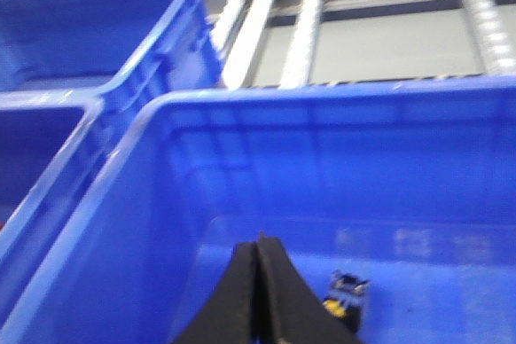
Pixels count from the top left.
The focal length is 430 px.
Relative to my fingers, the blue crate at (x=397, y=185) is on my right.
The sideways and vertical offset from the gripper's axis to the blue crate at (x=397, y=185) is 12.9 cm right and 9.1 cm down.
